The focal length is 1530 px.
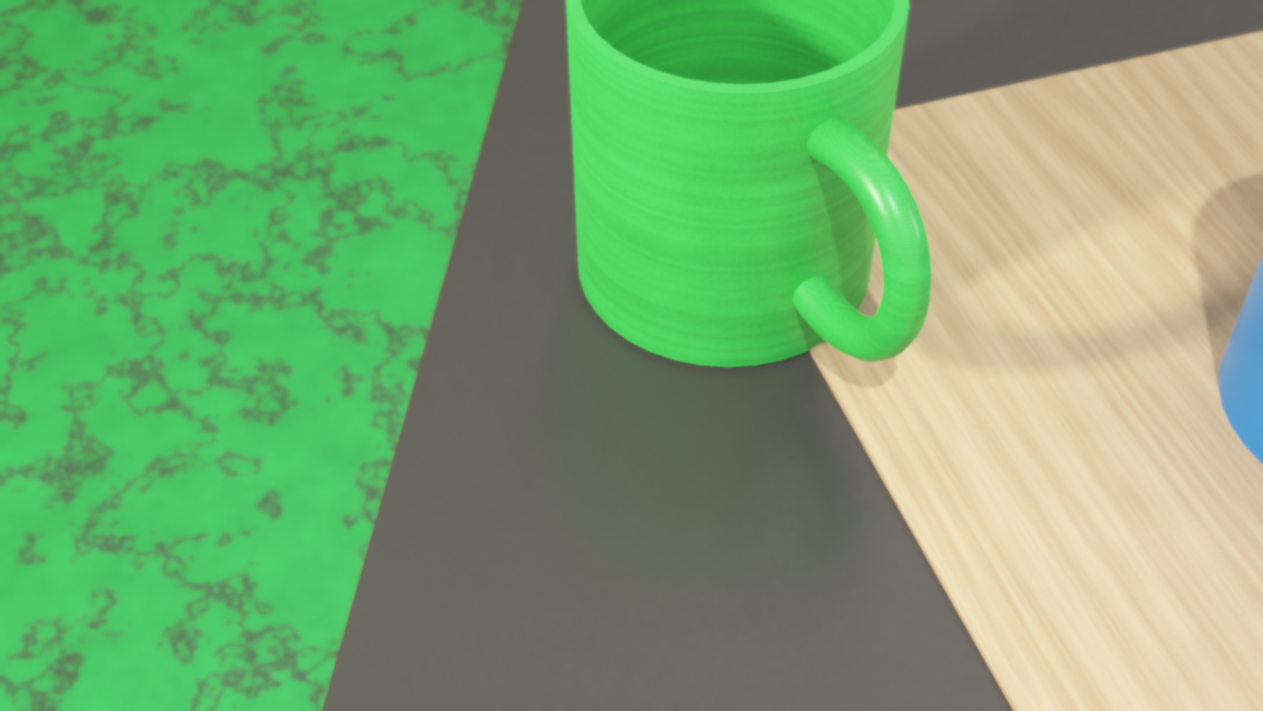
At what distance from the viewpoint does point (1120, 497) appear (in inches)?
13.31

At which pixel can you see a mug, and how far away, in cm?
[743,177], 32.4 cm

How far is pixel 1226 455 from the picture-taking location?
13.63 inches

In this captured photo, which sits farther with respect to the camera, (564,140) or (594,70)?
(564,140)

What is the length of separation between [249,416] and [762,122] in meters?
1.36

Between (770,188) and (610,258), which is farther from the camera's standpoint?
(610,258)

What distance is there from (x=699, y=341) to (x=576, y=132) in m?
0.06

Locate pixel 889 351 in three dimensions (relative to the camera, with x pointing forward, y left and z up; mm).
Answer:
(327, -55, 1)

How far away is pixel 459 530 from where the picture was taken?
0.34 metres

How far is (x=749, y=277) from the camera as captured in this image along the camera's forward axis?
34.6 cm

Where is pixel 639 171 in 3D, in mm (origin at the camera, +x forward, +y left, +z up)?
(332, -2, 40)

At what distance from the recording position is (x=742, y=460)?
0.35m

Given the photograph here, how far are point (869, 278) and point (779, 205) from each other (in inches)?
2.39

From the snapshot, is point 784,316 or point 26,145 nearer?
point 784,316

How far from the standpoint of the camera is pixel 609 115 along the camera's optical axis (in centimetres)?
32.8

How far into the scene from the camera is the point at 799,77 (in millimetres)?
385

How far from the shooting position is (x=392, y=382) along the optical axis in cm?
163.2

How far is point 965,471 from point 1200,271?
9.5 cm
